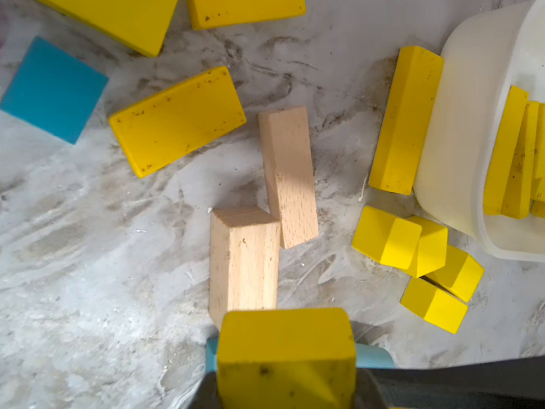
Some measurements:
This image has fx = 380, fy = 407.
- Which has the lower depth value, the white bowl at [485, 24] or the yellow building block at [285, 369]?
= yellow building block
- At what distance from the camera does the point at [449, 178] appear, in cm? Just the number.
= 23.5
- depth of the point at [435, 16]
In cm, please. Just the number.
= 25.2
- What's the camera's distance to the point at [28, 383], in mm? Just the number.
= 189
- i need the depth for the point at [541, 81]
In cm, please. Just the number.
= 32.7
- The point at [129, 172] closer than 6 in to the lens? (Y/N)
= N
